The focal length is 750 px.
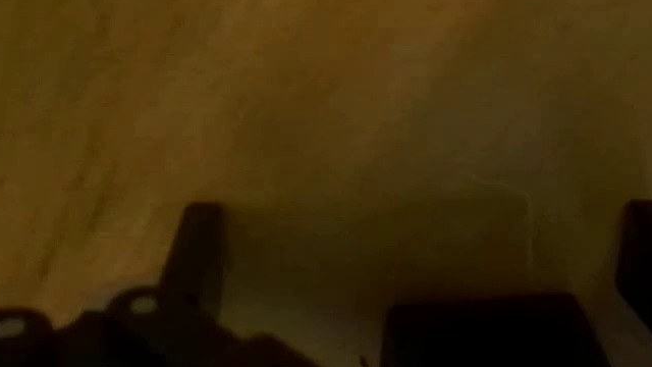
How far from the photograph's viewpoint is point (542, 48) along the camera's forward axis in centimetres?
13.4

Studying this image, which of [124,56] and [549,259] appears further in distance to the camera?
[549,259]

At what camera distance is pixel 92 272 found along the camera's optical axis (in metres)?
0.16

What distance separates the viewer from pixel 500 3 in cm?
12.7

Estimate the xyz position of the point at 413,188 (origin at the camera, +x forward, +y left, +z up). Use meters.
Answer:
(0.153, -0.017, -0.001)

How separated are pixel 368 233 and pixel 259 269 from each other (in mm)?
25

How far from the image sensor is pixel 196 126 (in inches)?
5.41

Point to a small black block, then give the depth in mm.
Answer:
(494, 347), 167 mm

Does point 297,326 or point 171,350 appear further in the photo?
point 297,326

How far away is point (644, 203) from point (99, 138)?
110 mm

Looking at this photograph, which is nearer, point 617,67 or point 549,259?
point 617,67

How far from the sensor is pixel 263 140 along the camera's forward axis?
14.1cm

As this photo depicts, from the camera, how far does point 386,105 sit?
0.14 meters

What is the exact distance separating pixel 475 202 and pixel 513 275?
0.03m

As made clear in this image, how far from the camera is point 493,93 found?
0.458ft

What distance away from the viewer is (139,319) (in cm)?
11.1

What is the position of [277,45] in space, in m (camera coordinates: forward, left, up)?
(0.128, 0.008, 0.024)

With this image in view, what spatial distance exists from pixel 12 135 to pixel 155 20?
3.6cm
